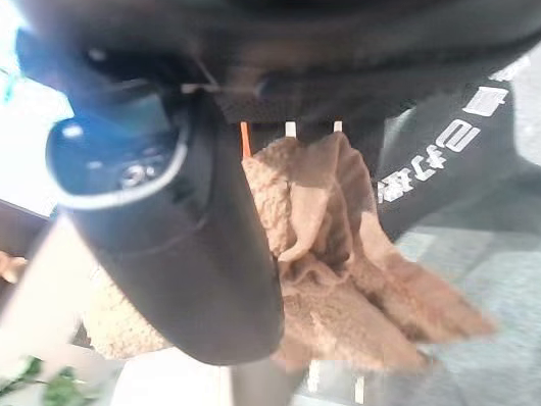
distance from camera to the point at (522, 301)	0.423 m
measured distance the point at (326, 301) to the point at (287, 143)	0.055 m
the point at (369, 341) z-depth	0.109 m
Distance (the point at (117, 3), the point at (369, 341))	0.115 m
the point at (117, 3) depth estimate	0.042 m
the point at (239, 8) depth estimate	0.042 m
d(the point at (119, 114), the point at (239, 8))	0.025 m
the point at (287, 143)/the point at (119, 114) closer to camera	the point at (119, 114)
